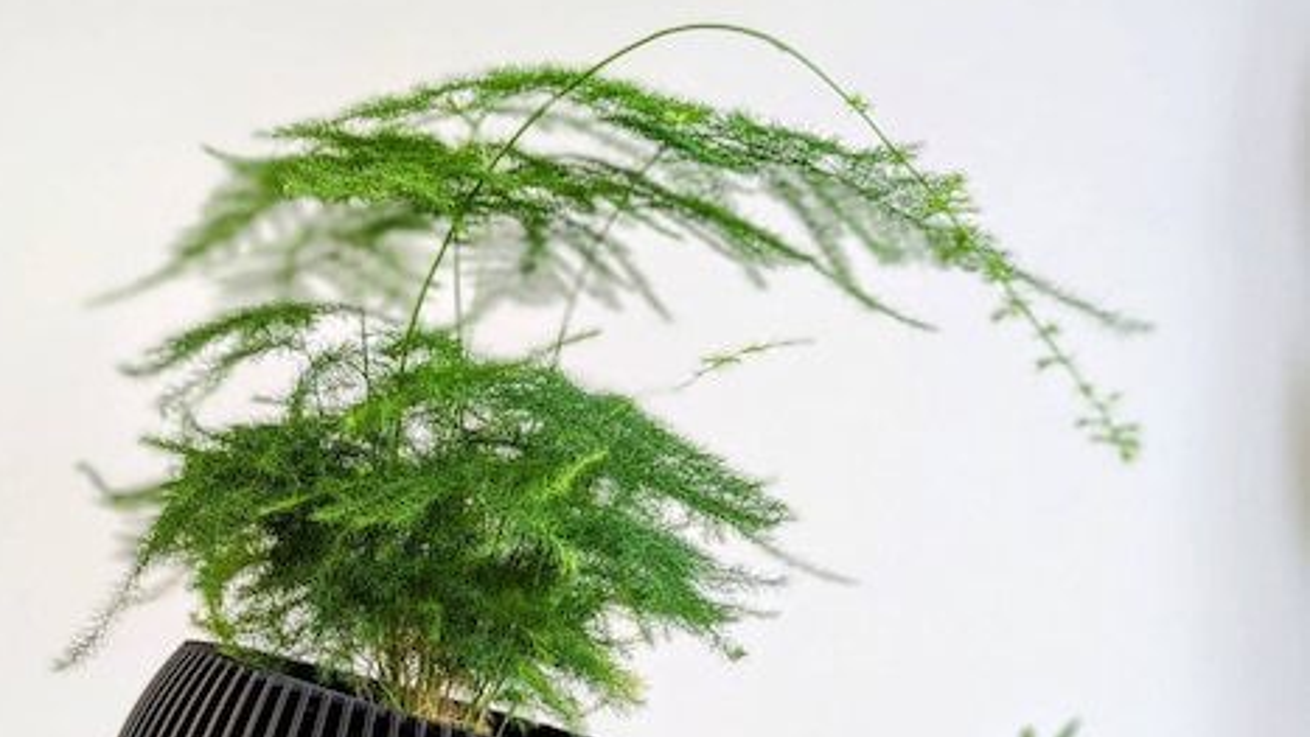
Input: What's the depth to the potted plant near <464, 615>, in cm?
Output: Looks like 55.9 cm.
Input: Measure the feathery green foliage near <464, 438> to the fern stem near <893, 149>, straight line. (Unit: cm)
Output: Close to 12.3 cm.
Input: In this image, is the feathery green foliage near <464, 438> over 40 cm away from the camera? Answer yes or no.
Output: yes
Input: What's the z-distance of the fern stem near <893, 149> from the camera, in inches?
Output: Roughly 21.9 in.
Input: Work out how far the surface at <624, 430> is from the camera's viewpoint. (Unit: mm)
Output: Somewhere near 564 mm.
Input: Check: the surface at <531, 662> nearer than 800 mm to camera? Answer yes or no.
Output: yes
